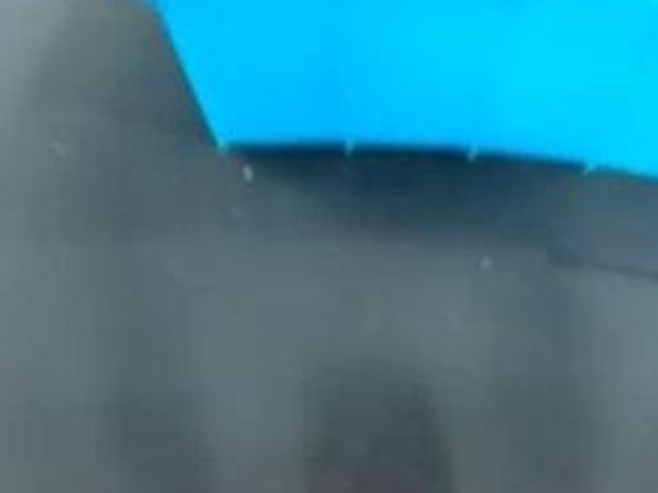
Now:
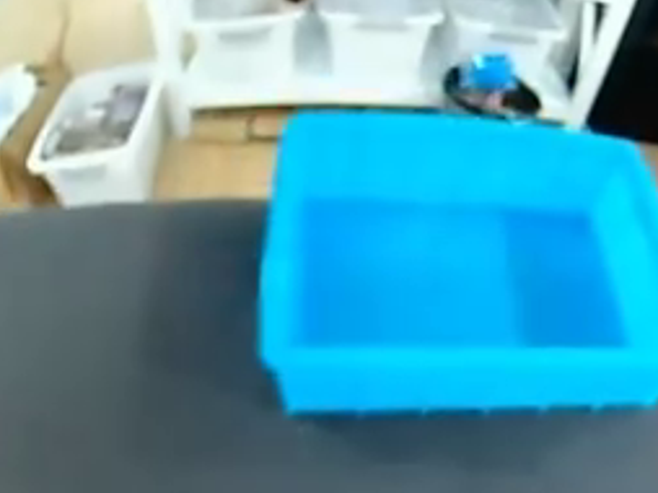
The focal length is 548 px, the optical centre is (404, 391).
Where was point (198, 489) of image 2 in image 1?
[45, 276]
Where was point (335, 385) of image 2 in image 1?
[287, 58]
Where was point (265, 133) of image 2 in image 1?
out of view
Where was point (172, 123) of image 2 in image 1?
out of view
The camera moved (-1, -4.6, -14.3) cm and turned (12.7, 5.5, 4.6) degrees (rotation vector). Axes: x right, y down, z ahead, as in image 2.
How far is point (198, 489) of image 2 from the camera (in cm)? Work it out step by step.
Same point in image 1: (45, 276)
Lens distortion: too large to triangulate
Depth by eye ≈ 26.6 cm
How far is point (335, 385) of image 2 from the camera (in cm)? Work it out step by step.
Same point in image 1: (287, 58)
Lens distortion: too large to triangulate
Depth by eye ≈ 26.1 cm
